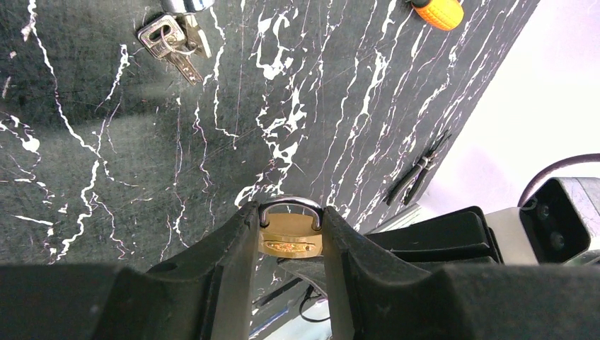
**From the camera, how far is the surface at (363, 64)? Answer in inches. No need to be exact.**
The depth is 10 in.

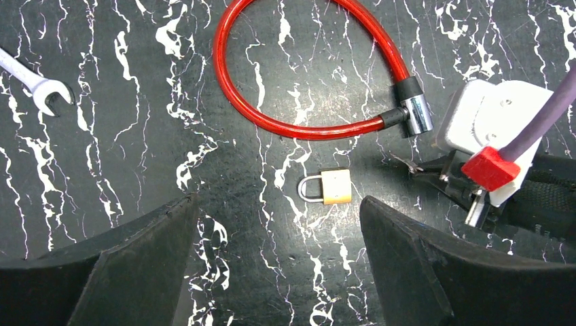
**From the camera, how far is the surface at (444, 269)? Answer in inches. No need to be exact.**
The depth is 3 in.

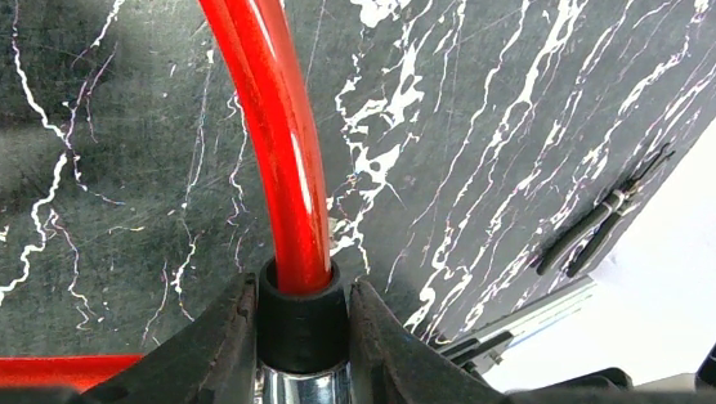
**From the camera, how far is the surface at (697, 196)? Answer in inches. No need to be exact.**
The depth is 26 in.

